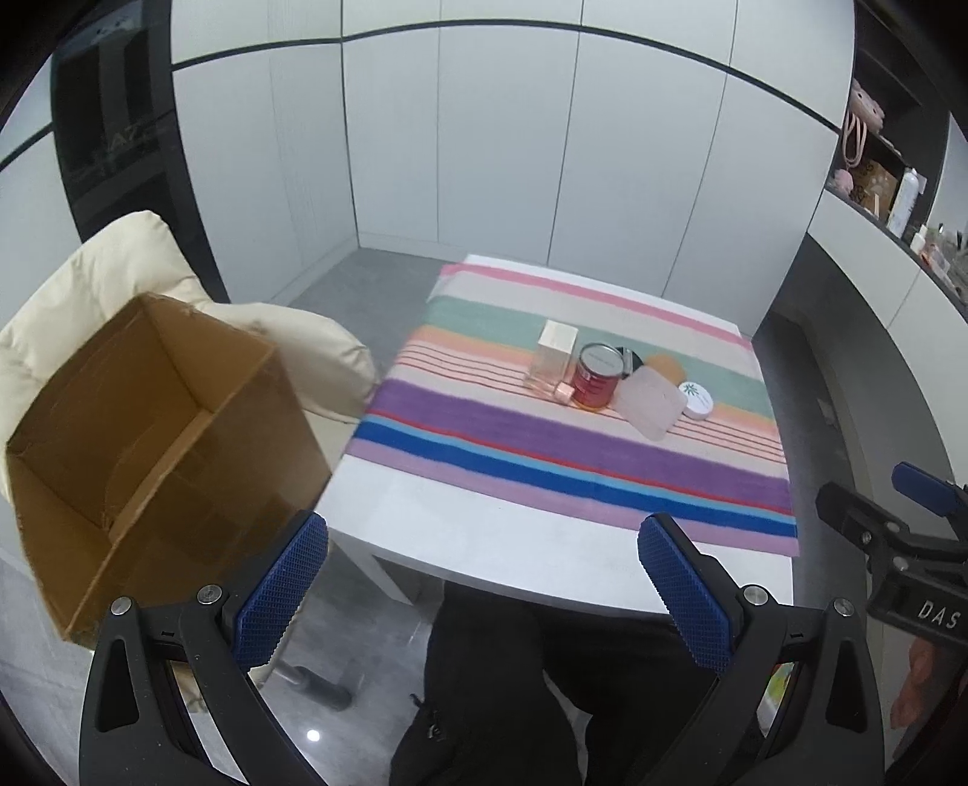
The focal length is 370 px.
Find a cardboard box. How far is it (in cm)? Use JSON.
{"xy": [166, 451], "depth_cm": 39.4}
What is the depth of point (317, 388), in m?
0.445
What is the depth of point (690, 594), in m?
0.073
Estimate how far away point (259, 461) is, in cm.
24.5
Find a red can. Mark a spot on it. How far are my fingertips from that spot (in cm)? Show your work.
Where the fingertips would meet: at (480, 505), depth ~ 13.1 cm
Red can: at (599, 364), depth ~ 40.5 cm
Ahead = object depth - fingertip depth = 40.5 - 13.1 = 27.4 cm
Right of the fingertips ~ 13.4 cm
Down from the fingertips ~ -8.5 cm
Total distance = sqrt(ahead**2 + right**2 + down**2) = sqrt(27.4**2 + 13.4**2 + (-8.5)**2) = 31.7 cm
